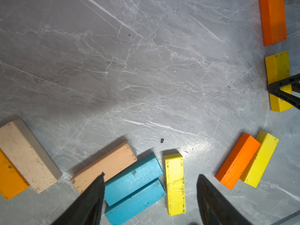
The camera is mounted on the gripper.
how far is the tan block at [106, 165] off the gripper centerline, left or right? Answer in inches.
=> 2.5 in to the left
The yellow block at [174, 183] sits on which side of the fingers, left or right?
=> right
How far is the yellow block at [174, 183] displaced vertically from the end effector's aim, in the end effector frame? Answer in inches.
=> 3.7 in down
how far in front of the tool tip is the tan block at [106, 165], along the approach
Answer in inches.
=> 2.4 in
